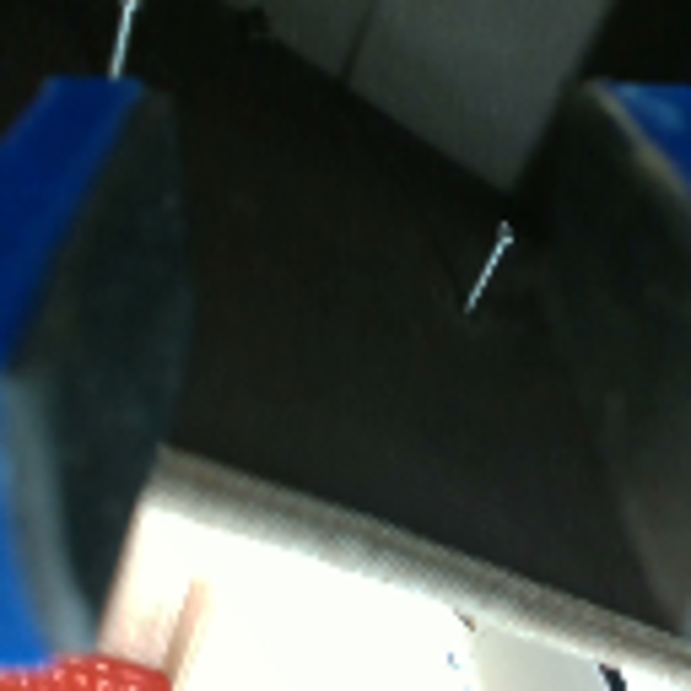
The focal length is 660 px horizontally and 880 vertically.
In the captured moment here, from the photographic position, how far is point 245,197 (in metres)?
0.20

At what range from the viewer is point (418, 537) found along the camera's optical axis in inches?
5.80

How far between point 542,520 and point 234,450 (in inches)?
3.54

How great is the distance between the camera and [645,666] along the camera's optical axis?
172 millimetres

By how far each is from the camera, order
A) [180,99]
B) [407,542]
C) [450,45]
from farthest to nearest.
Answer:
[450,45]
[180,99]
[407,542]

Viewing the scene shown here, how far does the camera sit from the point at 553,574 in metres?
0.17

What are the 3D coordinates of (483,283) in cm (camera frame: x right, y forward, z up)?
(4.8, 23.6, 1.6)

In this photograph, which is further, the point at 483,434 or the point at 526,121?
the point at 526,121

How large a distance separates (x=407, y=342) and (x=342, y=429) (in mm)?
47

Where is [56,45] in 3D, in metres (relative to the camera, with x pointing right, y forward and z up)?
(-0.082, 0.189, 0.063)

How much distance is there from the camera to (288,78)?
270 millimetres

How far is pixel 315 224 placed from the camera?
0.687 feet

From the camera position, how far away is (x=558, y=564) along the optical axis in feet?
0.56

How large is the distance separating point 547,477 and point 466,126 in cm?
15.3

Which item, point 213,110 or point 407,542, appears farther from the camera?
point 213,110

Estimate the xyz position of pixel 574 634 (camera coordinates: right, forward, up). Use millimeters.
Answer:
(55, 162, -53)

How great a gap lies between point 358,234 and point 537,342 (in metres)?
0.08

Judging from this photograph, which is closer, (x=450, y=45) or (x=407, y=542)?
(x=407, y=542)

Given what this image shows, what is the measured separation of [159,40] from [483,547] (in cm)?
16.2

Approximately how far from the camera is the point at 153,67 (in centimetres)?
21.2

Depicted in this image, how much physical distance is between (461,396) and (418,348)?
0.02m

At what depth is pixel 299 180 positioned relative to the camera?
221mm

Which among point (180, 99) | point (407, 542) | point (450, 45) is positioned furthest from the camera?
point (450, 45)
